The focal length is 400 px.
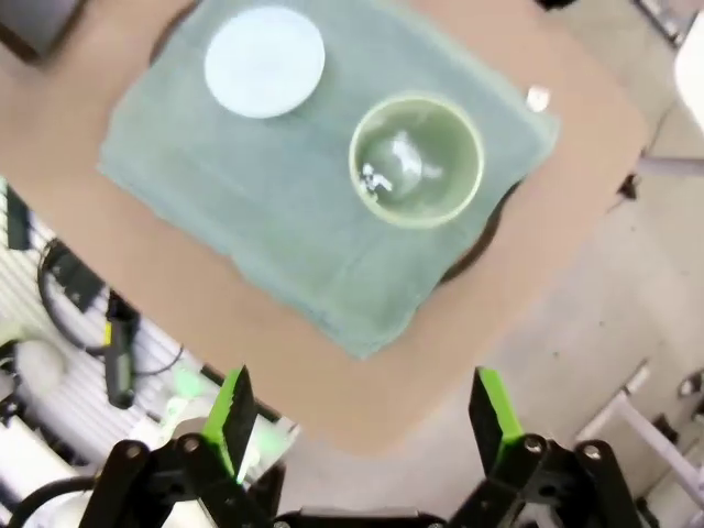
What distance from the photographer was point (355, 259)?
1.383 ft

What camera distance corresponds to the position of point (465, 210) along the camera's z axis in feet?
1.35

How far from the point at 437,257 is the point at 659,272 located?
4.843 feet

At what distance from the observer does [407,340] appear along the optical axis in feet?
1.49

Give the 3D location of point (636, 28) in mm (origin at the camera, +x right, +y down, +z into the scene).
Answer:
(1137, -1012, 1073)

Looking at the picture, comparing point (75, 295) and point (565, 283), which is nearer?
point (75, 295)

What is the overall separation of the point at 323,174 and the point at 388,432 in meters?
0.33

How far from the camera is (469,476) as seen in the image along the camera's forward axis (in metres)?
1.57

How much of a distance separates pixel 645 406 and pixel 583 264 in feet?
2.91

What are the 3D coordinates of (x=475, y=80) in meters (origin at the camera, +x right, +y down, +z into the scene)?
(0.125, -0.204, 0.362)

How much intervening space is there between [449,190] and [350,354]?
24.5 centimetres

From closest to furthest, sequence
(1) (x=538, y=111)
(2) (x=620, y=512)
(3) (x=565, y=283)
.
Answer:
(2) (x=620, y=512), (1) (x=538, y=111), (3) (x=565, y=283)

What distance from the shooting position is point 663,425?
5.021 ft

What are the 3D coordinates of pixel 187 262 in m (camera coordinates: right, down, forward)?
(-0.191, -0.020, 0.433)

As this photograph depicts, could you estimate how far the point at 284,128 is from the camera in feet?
1.27

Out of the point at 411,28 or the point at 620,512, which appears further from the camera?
the point at 411,28

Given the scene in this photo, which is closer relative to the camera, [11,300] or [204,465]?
[204,465]

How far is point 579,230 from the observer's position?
423 mm

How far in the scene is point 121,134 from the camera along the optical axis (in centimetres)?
36.9

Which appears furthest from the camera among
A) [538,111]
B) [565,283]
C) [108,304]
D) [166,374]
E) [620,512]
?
[565,283]

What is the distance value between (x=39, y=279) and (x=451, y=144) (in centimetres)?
71.9

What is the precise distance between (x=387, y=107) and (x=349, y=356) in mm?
300

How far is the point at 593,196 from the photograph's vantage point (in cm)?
41.3
